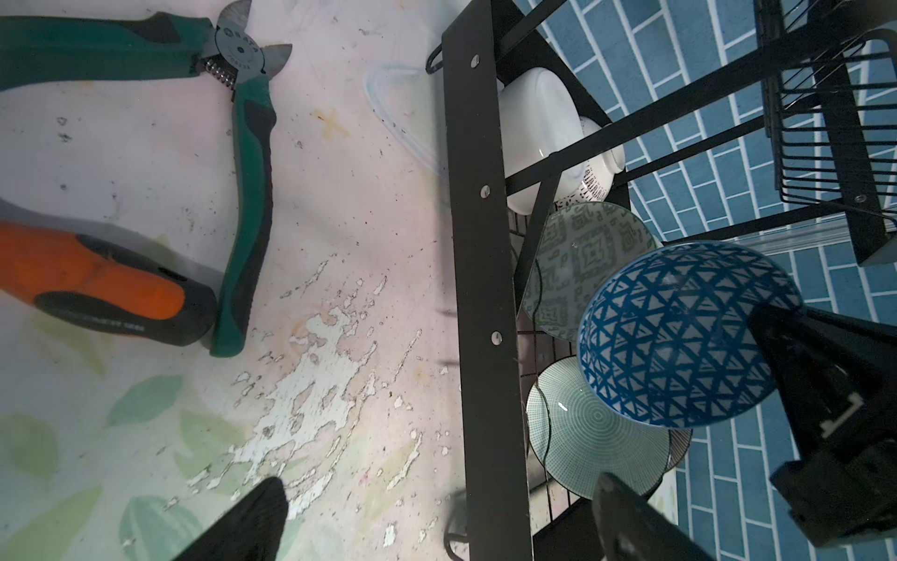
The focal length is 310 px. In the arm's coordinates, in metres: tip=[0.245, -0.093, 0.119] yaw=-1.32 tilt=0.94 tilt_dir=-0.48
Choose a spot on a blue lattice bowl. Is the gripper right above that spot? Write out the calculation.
Blue lattice bowl: at (671, 359)
Going straight down, the gripper lands at: (295, 434)
Gap right in the image ≈ 0.187 m
Gap up in the image ≈ 0.037 m
Image right, in the arm's axes = (cos(yaw), sin(yaw)) = (cos(-1.32), sin(-1.32)) = (0.248, -0.969)
Image up, in the arm's axes = (-sin(yaw), cos(yaw)) = (0.969, 0.248)
Move = gap right × image right + gap up × image up = 0.187 × (0.248, -0.969) + 0.037 × (0.969, 0.248) = (0.082, -0.172) m
Target = tip + move = (0.245, -0.093) + (0.082, -0.172) = (0.327, -0.265) m
Length of the move = √(0.082² + (-0.172)²) = 0.191 m
Lined up (within 0.02 m)? 0.191 ≥ 0.02, so no
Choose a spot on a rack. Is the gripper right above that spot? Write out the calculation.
Rack: at (490, 47)
Going straight down, the gripper lands at: (295, 434)
Gap right in the image ≈ 0.089 m
Gap up in the image ≈ 0.239 m
Image right, in the arm's axes = (cos(yaw), sin(yaw)) = (cos(-1.32), sin(-1.32)) = (0.248, -0.969)
Image up, in the arm's axes = (-sin(yaw), cos(yaw)) = (0.969, 0.248)
Move = gap right × image right + gap up × image up = 0.089 × (0.248, -0.969) + 0.239 × (0.969, 0.248) = (0.254, -0.027) m
Target = tip + move = (0.245, -0.093) + (0.254, -0.027) = (0.499, -0.120) m
Length of the move = √(0.254² + (-0.027)²) = 0.255 m
Lined up (within 0.02 m)? 0.255 ≥ 0.02, so no
